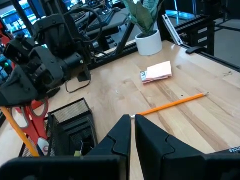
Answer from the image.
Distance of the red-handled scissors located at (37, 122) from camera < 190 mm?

No

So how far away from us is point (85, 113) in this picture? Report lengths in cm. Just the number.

43.3

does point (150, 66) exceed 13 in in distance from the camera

Yes

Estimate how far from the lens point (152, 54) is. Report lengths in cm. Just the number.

63.6

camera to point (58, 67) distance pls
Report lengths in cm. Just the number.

23.9

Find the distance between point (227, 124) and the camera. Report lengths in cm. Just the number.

29.1

